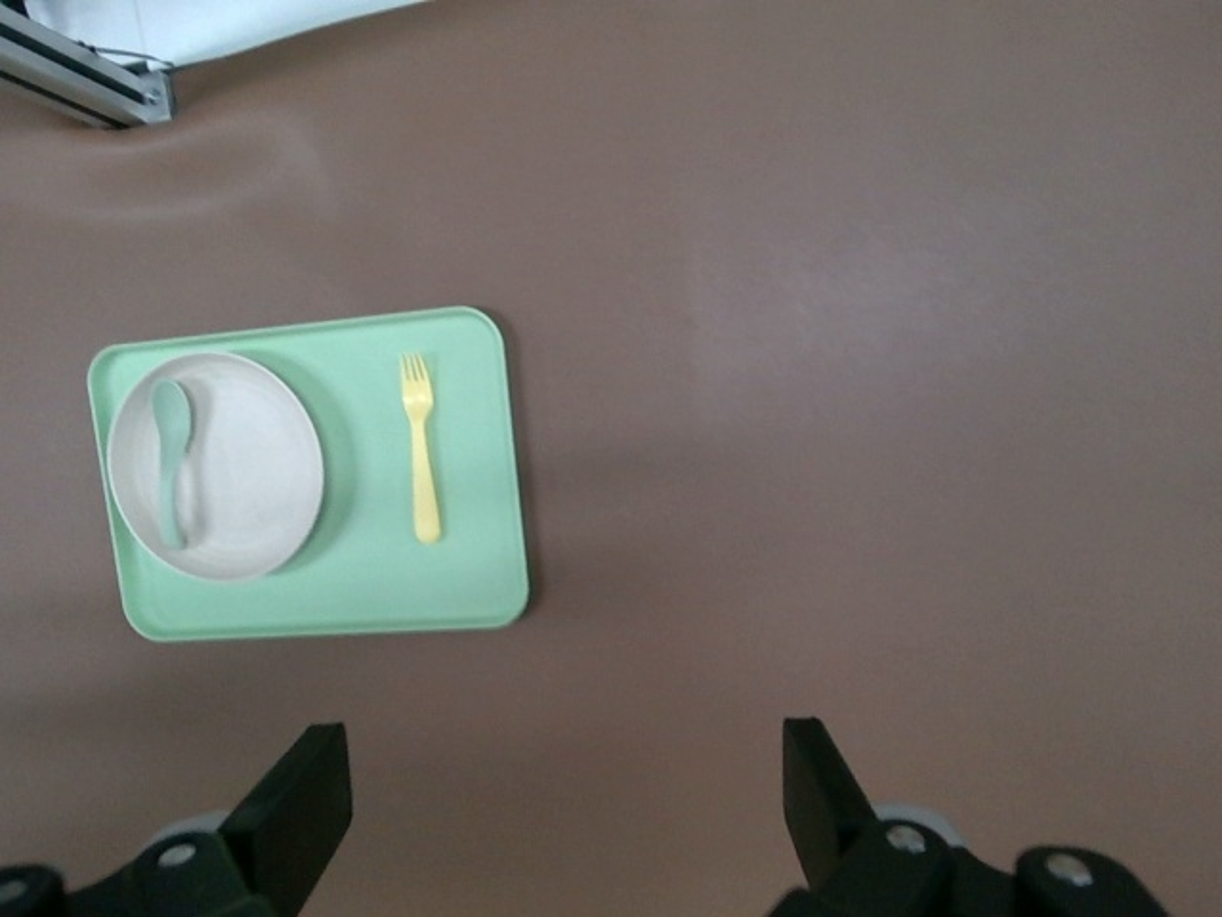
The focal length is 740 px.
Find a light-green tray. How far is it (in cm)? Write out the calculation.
Pixel: (363, 577)
Edges: (291, 327), (326, 633)
Apparent size = sqrt((326 - 291)^2 + (633 - 327)^2) = 308 px
Actual size: about 26.7 cm
Distance = focal length * actual size / apparent size = 740 * 26.7 / 308 = 64.1 cm
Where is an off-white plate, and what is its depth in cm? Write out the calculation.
Pixel: (252, 469)
Edges: (215, 354), (215, 579)
Apparent size = 579 - 354 = 225 px
Actual size: about 19.7 cm
Distance = focal length * actual size / apparent size = 740 * 19.7 / 225 = 64.8 cm
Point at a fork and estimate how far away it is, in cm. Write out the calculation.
Pixel: (413, 373)
Edges: (414, 353), (427, 544)
Apparent size = sqrt((427 - 414)^2 + (544 - 353)^2) = 191 px
Actual size: about 15.9 cm
Distance = focal length * actual size / apparent size = 740 * 15.9 / 191 = 61.6 cm
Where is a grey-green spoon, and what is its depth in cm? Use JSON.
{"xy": [172, 409], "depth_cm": 63.2}
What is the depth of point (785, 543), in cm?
58.8
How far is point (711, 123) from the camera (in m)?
0.56
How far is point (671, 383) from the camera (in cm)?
58.7
